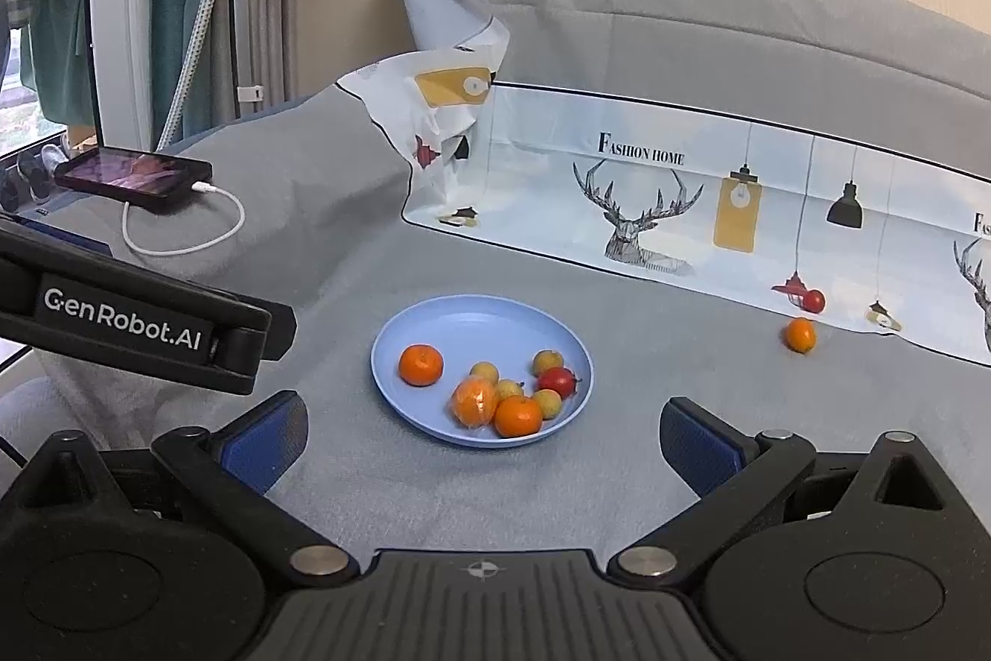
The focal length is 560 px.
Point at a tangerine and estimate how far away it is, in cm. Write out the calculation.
Pixel: (517, 416)
Edge pixels: (494, 416), (543, 416)
Size in the image = 543 − 494 = 49 px
Real size ≈ 3.8 cm
Distance = focal length × real size / size in the image = 560 × 3.8 / 49 = 43.4 cm
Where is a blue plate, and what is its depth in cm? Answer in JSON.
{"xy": [471, 329], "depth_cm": 53.9}
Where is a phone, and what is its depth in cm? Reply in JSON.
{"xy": [153, 181], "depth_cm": 40.1}
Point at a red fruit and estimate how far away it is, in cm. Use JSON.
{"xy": [558, 380], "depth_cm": 46.5}
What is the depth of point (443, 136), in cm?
77.8
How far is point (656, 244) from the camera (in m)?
0.737
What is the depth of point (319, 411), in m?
0.429
